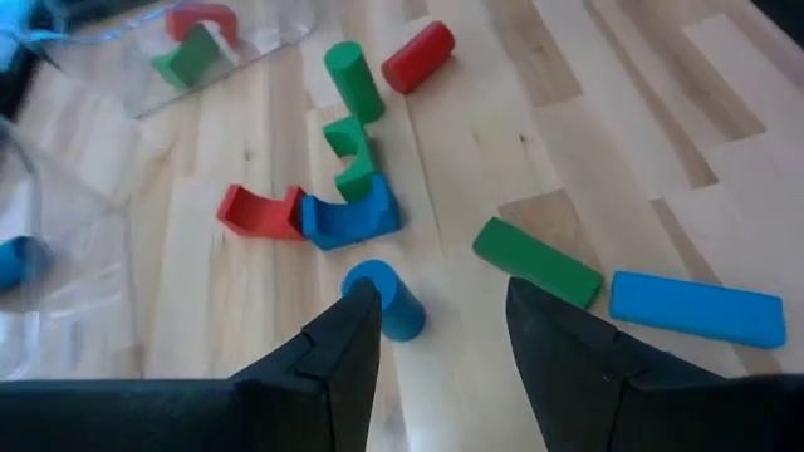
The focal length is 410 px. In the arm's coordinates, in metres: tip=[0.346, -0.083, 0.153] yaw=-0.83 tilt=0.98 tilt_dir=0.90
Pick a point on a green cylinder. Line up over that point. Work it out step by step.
Green cylinder: pixel (347, 67)
Where the gripper would land: (487, 407)
Gap right in the picture ~ -0.066 m
Gap up in the picture ~ 0.215 m
Picture right, in the arm's axes = (cos(yaw), sin(yaw)) = (cos(-0.83), sin(-0.83)) = (0.675, -0.738)
Picture up, in the arm's axes = (-sin(yaw), cos(yaw)) = (0.738, 0.675)
Move = gap right * picture right + gap up * picture up = -0.066 * (0.675, -0.738) + 0.215 * (0.738, 0.675) = (0.114, 0.194) m
New position = tip + move = (0.346, -0.083) + (0.114, 0.194) = (0.460, 0.111) m
Length of the move = sqrt(0.114**2 + 0.194**2) = 0.225 m
Already lined up (within 0.02 m)? 0.225 >= 0.02, so no
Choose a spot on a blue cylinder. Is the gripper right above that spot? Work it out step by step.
Blue cylinder: pixel (403, 309)
Where the gripper would land: (487, 407)
Gap right in the picture ~ -0.035 m
Gap up in the picture ~ 0.042 m
Picture right, in the arm's axes = (cos(yaw), sin(yaw)) = (cos(-0.83), sin(-0.83)) = (0.675, -0.738)
Picture up, in the arm's axes = (-sin(yaw), cos(yaw)) = (0.738, 0.675)
Move = gap right * picture right + gap up * picture up = -0.035 * (0.675, -0.738) + 0.042 * (0.738, 0.675) = (0.007, 0.054) m
New position = tip + move = (0.346, -0.083) + (0.007, 0.054) = (0.353, -0.029) m
Length of the move = sqrt(0.007**2 + 0.054**2) = 0.054 m
Lined up (within 0.02 m)? 0.054 >= 0.02, so no
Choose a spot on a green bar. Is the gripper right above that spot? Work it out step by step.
Green bar: pixel (529, 259)
Where the gripper would land: (487, 407)
Gap right in the picture ~ 0.036 m
Gap up in the picture ~ 0.076 m
Picture right, in the arm's axes = (cos(yaw), sin(yaw)) = (cos(-0.83), sin(-0.83)) = (0.675, -0.738)
Picture up, in the arm's axes = (-sin(yaw), cos(yaw)) = (0.738, 0.675)
Move = gap right * picture right + gap up * picture up = 0.036 * (0.675, -0.738) + 0.076 * (0.738, 0.675) = (0.080, 0.025) m
New position = tip + move = (0.346, -0.083) + (0.080, 0.025) = (0.426, -0.058) m
Length of the move = sqrt(0.080**2 + 0.025**2) = 0.084 m
Lined up (within 0.02 m)? 0.084 >= 0.02, so no
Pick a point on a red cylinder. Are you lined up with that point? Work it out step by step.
Red cylinder: pixel (422, 55)
Where the gripper would land: (487, 407)
Gap right in the picture ~ -0.017 m
Gap up in the picture ~ 0.260 m
Picture right, in the arm's axes = (cos(yaw), sin(yaw)) = (cos(-0.83), sin(-0.83)) = (0.675, -0.738)
Picture up, in the arm's axes = (-sin(yaw), cos(yaw)) = (0.738, 0.675)
Move = gap right * picture right + gap up * picture up = -0.017 * (0.675, -0.738) + 0.260 * (0.738, 0.675) = (0.180, 0.188) m
New position = tip + move = (0.346, -0.083) + (0.180, 0.188) = (0.526, 0.105) m
Length of the move = sqrt(0.180**2 + 0.188**2) = 0.260 m
Lined up (within 0.02 m)? 0.260 >= 0.02, so no
